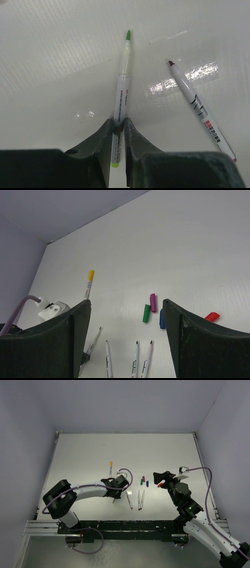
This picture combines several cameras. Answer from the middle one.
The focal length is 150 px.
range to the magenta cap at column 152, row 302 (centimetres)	34.4
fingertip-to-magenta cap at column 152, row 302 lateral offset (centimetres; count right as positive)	5.8
